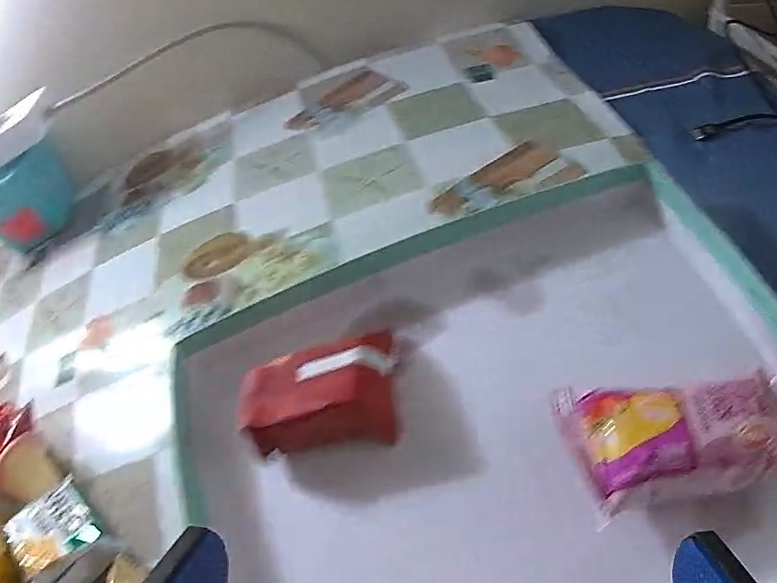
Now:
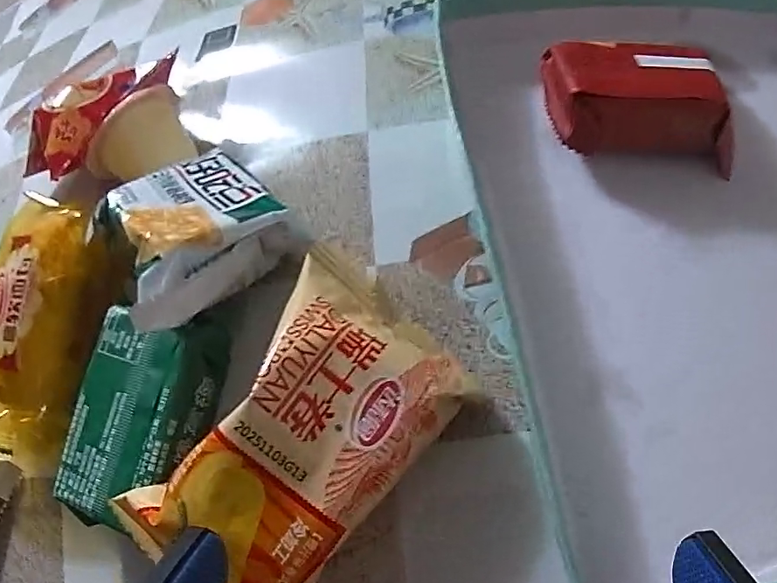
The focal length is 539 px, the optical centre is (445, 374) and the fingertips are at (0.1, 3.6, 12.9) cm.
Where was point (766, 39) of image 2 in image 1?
[467, 263]
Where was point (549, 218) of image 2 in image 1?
[258, 516]
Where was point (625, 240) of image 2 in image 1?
[311, 525]
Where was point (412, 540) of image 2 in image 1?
out of view
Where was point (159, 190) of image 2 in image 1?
[32, 523]
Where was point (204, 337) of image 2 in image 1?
out of view
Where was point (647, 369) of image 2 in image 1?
out of view
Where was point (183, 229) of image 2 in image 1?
[45, 556]
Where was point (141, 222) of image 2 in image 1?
[25, 549]
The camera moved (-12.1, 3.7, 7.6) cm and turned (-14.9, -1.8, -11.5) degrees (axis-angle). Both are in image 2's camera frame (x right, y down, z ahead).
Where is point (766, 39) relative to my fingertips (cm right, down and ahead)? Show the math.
Match in image 1: (467, 263)
Lens distortion: too large to triangulate
Depth ≈ 19.4 cm
Right of the camera ≈ 15.9 cm
Down from the camera ≈ -16.6 cm
From the fingertips = (right, down, depth) - fingertips = (15.9, -16.6, 19.4) - (0.1, 3.6, 12.9) = (15.8, -20.2, 6.5) cm
Would the fingertips close on that exact spot? no
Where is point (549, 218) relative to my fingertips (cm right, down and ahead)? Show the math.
Match in image 1: (258, 516)
Lens distortion: too large to triangulate
Depth ≈ 17.4 cm
Right of the camera ≈ 3.5 cm
Down from the camera ≈ -5.3 cm
From the fingertips = (right, down, depth) - fingertips = (3.5, -5.3, 17.4) - (0.1, 3.6, 12.9) = (3.4, -8.9, 4.5) cm
Would the fingertips close on that exact spot? no
